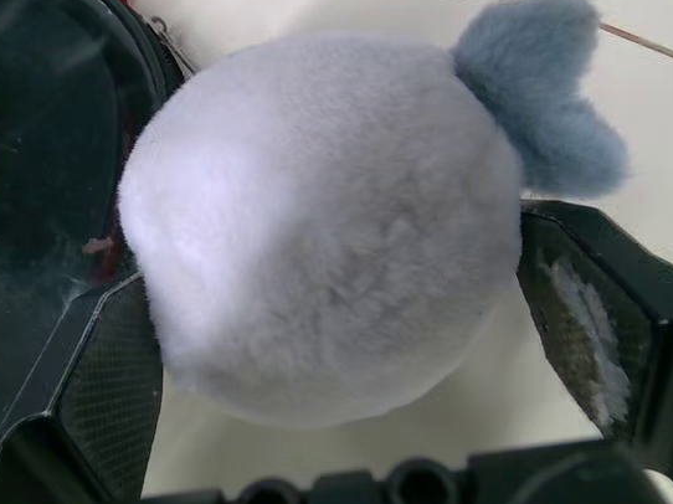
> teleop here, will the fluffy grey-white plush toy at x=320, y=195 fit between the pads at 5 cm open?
No
